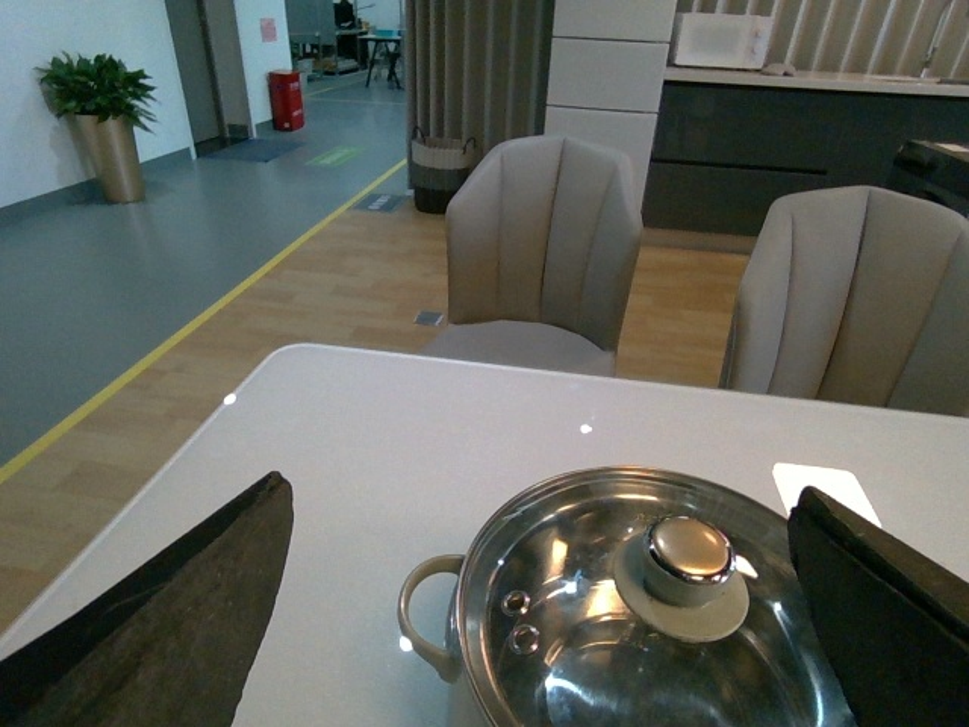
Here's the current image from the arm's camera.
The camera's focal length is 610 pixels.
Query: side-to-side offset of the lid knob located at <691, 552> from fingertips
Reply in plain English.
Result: I need to move sideways to line up with the lid knob located at <691, 552>, and the move is 0.095 m to the right.
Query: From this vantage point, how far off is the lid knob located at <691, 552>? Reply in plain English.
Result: The range from the camera to the lid knob located at <691, 552> is 0.301 m.
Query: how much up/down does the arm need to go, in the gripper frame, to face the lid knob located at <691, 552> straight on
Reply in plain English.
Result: Seen from the wrist camera, the lid knob located at <691, 552> sits off the gripper axis vertically, at 0.159 m down.
